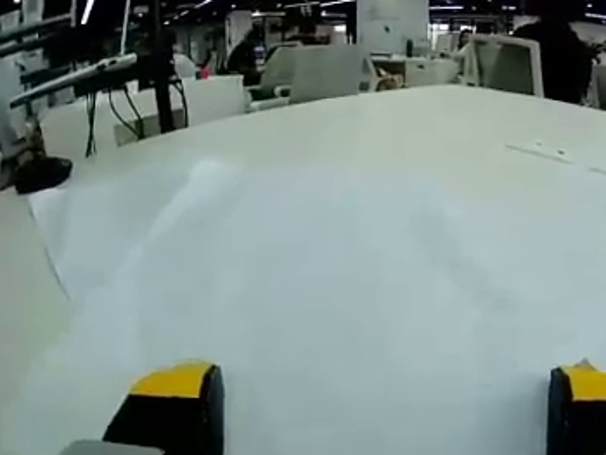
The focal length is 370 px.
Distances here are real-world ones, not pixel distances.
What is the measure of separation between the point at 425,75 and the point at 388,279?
11.668ft

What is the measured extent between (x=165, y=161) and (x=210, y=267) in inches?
9.98

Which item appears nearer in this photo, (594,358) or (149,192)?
(594,358)

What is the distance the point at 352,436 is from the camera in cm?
10.0

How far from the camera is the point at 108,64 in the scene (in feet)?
1.764

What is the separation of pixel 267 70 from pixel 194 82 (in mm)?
1265

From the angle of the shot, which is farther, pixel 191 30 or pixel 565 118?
pixel 191 30

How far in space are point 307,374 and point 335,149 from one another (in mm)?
289

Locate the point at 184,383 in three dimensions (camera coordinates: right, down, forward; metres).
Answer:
(-0.038, 0.046, 0.099)

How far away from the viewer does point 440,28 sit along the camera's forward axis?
447.2cm

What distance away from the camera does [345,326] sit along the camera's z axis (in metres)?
0.146

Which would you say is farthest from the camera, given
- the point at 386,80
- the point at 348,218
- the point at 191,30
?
the point at 191,30

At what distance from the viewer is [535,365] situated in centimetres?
10.7

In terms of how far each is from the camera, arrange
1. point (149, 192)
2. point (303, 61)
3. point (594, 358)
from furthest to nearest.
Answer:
point (303, 61)
point (149, 192)
point (594, 358)

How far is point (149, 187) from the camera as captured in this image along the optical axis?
327 mm

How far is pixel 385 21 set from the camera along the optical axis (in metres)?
4.271

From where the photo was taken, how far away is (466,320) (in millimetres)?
137

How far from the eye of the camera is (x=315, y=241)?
21.0 cm

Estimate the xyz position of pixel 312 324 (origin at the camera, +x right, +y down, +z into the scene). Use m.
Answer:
(0.003, 0.040, 0.149)

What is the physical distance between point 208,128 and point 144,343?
1.529 feet

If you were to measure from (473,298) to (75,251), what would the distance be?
256mm

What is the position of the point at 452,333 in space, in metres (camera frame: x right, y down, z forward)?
(0.058, 0.043, 0.132)

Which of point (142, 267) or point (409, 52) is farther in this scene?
point (409, 52)
